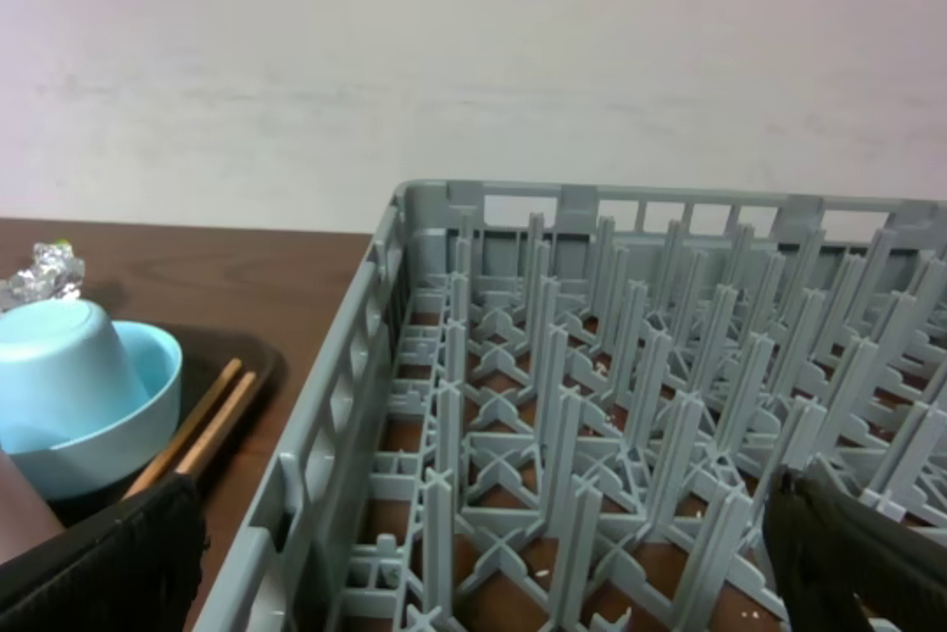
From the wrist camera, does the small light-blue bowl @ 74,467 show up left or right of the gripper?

Left.

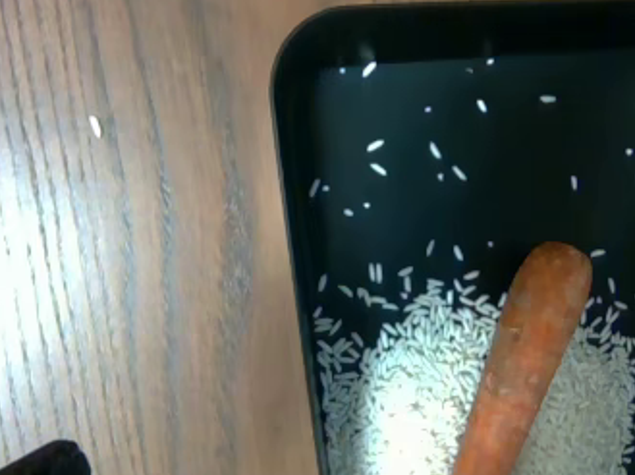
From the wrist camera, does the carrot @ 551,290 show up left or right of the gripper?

Right.

